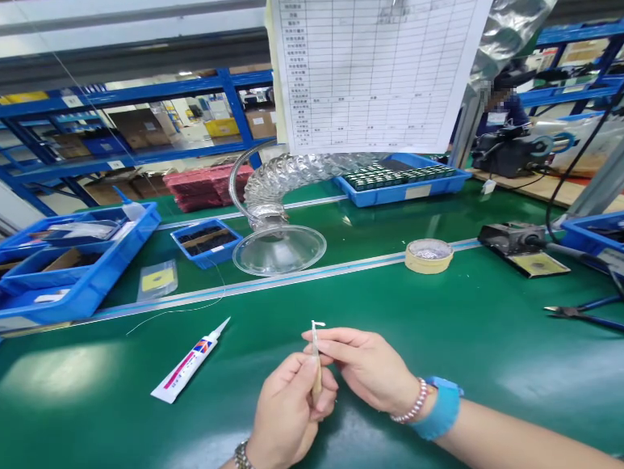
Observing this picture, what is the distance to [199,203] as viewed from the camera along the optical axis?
3.098ft

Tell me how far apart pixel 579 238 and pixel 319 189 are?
0.86 metres

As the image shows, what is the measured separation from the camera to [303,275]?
20.66 inches

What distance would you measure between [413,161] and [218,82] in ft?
5.24

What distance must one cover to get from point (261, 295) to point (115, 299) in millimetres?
334

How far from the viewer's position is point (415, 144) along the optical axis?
0.35 m

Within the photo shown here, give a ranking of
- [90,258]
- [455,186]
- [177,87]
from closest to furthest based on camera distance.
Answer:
[90,258] < [455,186] < [177,87]

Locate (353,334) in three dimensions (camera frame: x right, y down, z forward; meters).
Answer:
(0.045, 0.141, 0.254)

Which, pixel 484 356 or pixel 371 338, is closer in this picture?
pixel 371 338

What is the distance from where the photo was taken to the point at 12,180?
223.8 cm

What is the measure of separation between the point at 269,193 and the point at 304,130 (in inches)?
8.38

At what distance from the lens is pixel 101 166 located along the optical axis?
218.0 cm

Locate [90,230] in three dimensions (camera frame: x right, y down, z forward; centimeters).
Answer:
(-59.9, -1.4, 68.9)

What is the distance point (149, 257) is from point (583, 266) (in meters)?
0.97

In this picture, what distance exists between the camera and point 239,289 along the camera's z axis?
50.5cm

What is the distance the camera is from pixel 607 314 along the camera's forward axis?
1.170ft

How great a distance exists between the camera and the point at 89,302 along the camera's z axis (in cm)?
48.4

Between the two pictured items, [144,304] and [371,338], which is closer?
[371,338]

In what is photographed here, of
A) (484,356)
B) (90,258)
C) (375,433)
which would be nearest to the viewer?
(375,433)

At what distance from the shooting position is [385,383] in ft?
0.68

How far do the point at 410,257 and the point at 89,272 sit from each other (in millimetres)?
642

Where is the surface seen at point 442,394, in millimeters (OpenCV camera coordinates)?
(120, 193, 209)

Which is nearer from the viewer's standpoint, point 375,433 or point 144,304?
point 375,433
